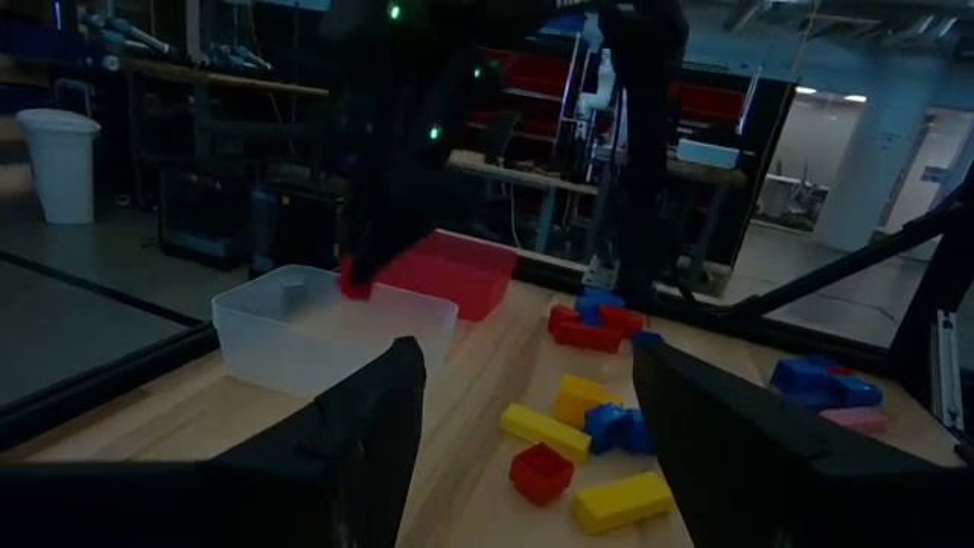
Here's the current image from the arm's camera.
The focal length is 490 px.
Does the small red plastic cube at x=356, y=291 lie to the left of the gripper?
yes
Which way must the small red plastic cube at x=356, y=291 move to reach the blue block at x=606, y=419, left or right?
right
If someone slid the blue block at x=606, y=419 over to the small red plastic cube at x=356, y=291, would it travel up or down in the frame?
up
